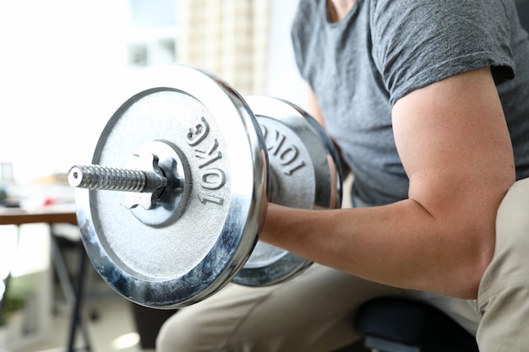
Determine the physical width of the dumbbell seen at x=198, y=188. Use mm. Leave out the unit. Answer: 250
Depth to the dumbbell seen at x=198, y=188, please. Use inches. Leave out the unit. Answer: 34.1
